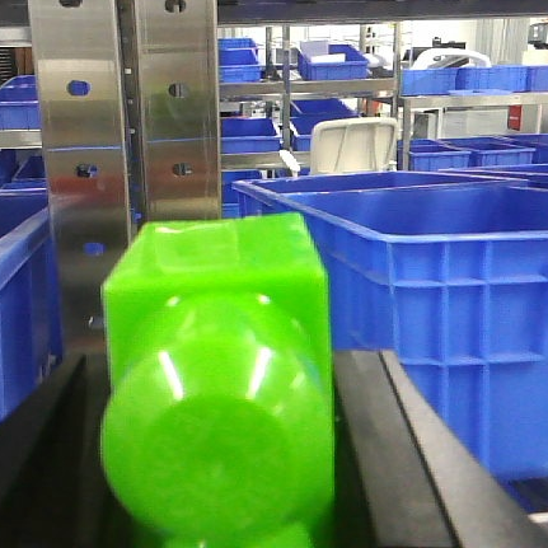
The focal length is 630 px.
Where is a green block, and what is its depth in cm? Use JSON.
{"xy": [218, 307], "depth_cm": 8.8}
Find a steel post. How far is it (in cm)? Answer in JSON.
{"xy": [164, 129], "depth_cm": 35.8}
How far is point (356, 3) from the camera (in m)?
1.113
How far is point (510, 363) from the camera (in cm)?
37.7
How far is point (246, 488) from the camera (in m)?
0.079
